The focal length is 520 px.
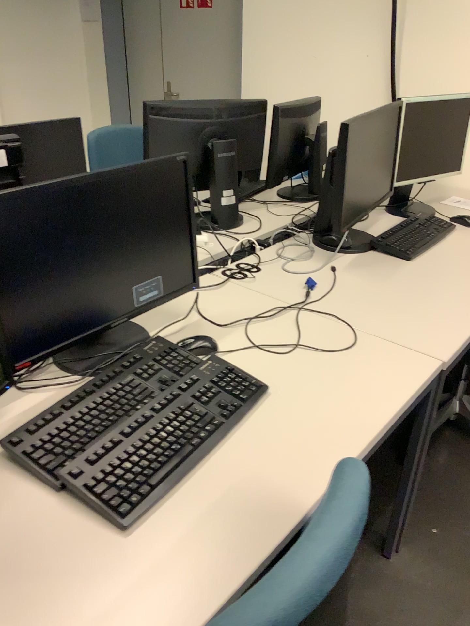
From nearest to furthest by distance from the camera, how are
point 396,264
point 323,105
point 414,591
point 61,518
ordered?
point 61,518 → point 414,591 → point 396,264 → point 323,105

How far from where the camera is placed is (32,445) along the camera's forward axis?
979 mm

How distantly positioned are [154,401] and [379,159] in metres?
1.41

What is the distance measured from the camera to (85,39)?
417 cm

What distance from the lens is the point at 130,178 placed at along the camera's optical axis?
119 cm

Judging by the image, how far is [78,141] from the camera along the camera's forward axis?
4.96 ft

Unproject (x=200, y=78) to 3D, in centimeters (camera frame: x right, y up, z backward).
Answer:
(-24, 163, -375)

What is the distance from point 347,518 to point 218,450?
0.43 meters

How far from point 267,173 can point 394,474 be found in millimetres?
1353

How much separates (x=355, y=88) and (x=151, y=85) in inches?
73.0

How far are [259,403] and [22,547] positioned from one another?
531 mm

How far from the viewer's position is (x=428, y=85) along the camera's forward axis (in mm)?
2602

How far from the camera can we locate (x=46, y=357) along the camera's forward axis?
1234 millimetres

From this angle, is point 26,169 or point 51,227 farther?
point 26,169

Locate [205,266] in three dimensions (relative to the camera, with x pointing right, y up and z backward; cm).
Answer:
(-10, 14, -184)

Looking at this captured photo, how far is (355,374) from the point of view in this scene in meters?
1.25

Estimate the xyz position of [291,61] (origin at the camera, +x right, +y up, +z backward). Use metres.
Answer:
(0.33, 1.42, -3.04)

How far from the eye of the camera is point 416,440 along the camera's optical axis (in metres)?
1.45

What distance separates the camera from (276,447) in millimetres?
1028

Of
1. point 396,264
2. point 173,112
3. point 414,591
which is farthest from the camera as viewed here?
point 173,112

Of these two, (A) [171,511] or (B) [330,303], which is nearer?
(A) [171,511]

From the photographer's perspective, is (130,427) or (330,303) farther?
(330,303)

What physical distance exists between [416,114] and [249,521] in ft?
6.06
